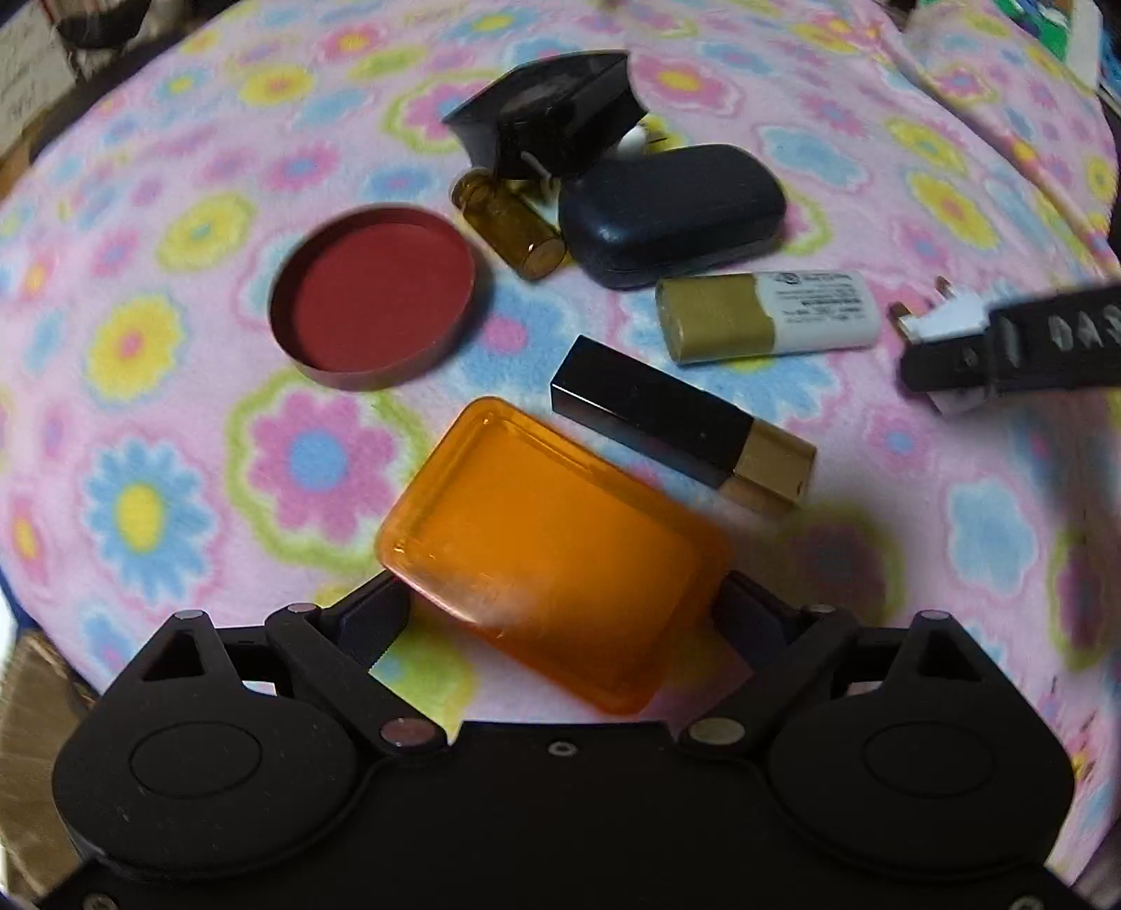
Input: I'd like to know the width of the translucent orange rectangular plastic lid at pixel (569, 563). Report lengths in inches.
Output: 2.3
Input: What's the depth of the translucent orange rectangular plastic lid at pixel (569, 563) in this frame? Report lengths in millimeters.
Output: 142
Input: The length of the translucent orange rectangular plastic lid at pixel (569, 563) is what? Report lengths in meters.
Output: 0.087
